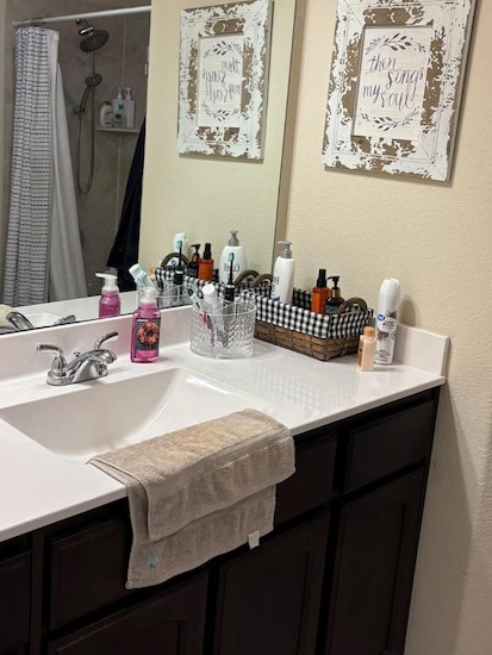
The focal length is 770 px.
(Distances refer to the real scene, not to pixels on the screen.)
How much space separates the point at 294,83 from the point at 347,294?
0.61 metres

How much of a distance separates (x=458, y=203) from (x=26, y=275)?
3.39ft

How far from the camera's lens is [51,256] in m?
1.73

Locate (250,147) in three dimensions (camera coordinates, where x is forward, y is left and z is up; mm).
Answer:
(2138, -13, 509)

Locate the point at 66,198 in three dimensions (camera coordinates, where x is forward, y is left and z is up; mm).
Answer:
(1723, 412, 296)

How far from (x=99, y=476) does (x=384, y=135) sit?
118 centimetres

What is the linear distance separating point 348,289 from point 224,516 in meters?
0.91

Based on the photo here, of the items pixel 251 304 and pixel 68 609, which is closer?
pixel 68 609

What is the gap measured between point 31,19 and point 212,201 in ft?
2.42

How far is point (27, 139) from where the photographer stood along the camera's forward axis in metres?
1.61

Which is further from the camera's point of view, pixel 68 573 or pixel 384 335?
pixel 384 335

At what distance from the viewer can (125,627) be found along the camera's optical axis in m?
1.32

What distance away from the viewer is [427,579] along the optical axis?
82.5 inches

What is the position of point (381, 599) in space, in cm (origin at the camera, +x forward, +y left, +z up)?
(201, -34, -69)

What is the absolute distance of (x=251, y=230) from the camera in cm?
221

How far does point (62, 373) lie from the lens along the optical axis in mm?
1654

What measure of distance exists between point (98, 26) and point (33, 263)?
557 mm

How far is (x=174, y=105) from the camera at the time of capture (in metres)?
1.96

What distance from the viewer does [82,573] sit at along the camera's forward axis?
48.2 inches

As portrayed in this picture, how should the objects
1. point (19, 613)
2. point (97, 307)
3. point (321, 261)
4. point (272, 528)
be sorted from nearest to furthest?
point (19, 613), point (272, 528), point (97, 307), point (321, 261)

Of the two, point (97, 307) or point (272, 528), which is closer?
point (272, 528)

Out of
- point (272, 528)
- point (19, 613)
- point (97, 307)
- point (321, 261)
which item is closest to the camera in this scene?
point (19, 613)

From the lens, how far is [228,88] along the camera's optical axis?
206 centimetres
